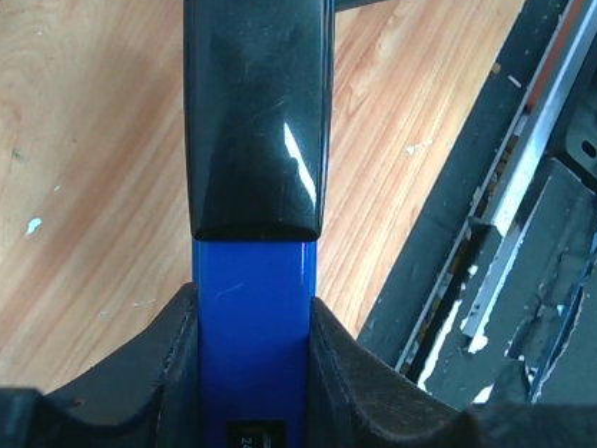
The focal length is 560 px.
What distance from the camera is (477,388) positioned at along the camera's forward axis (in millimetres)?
272

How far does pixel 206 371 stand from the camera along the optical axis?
0.369 ft

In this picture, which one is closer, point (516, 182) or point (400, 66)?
point (400, 66)

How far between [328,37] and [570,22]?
28.3cm

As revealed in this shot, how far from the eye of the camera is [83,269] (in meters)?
0.201

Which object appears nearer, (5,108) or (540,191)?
(5,108)

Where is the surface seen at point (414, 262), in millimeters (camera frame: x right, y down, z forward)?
(57, 19, 284)

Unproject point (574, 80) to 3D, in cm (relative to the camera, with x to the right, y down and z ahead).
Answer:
(14.6, -7.6, 30.8)

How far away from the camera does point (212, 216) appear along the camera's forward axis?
10.6cm

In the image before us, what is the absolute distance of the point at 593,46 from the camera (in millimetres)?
312

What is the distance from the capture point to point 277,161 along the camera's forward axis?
104mm

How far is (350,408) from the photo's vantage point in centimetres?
7.4

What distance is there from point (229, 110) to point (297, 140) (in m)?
0.014

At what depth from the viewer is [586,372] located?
29.6 cm

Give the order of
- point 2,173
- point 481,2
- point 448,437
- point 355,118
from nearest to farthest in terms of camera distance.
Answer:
point 448,437
point 2,173
point 355,118
point 481,2

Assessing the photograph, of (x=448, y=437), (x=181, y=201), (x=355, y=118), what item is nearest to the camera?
(x=448, y=437)

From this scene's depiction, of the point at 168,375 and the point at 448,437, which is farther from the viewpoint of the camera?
the point at 168,375

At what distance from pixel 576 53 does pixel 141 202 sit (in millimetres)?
248

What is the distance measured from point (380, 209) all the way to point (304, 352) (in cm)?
14.8

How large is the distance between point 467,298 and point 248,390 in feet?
0.600

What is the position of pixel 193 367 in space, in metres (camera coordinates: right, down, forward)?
(-0.020, 0.027, 0.104)

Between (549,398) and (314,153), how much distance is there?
0.239m

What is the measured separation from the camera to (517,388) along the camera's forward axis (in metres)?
0.280
